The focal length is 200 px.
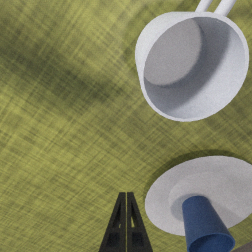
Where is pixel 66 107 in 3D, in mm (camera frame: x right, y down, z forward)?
(-81, -26, 271)

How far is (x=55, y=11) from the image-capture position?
0.708ft

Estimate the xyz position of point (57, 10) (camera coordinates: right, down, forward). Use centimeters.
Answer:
(-7.3, -12.3, 21.5)

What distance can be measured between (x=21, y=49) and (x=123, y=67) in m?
0.12

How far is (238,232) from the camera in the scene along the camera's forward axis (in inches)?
16.61

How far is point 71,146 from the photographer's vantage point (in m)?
0.30

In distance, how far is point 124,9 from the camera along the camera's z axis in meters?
0.21

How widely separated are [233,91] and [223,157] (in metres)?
0.16

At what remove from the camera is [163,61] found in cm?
23.8

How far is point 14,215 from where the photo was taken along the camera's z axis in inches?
15.12

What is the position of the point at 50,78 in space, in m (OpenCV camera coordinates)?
(-0.094, -0.059, 0.252)

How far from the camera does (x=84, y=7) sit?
0.701 ft

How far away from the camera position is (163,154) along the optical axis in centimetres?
31.3

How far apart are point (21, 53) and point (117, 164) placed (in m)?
0.20

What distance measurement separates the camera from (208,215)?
31.2 centimetres
